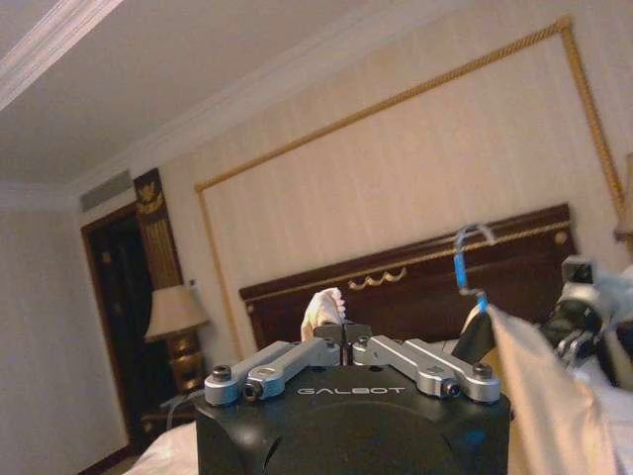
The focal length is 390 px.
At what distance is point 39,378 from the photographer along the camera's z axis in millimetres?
3076

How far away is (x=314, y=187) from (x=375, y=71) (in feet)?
2.456

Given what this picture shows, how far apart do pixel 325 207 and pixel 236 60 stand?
3.410ft

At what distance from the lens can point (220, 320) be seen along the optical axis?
2840 mm

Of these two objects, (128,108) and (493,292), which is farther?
(128,108)

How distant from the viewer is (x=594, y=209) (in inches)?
68.67

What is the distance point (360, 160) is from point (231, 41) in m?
0.975

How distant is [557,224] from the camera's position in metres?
1.776

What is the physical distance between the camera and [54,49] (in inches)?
74.21

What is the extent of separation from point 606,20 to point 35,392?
4.290m

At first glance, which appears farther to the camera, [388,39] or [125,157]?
[125,157]

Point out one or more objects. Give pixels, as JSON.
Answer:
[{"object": "hook", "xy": [460, 268]}, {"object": "clothes", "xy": [324, 308]}]

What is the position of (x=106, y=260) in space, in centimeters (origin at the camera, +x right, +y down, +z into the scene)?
(-198.7, 17.3, 363.9)

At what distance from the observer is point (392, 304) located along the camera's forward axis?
2169 millimetres

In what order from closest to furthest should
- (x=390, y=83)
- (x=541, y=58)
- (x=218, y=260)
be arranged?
1. (x=541, y=58)
2. (x=390, y=83)
3. (x=218, y=260)

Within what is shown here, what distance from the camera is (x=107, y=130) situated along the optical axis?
276.8 cm

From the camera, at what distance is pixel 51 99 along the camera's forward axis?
223.8 centimetres

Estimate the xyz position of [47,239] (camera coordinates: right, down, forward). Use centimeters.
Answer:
(-237.5, -2.1, 340.1)
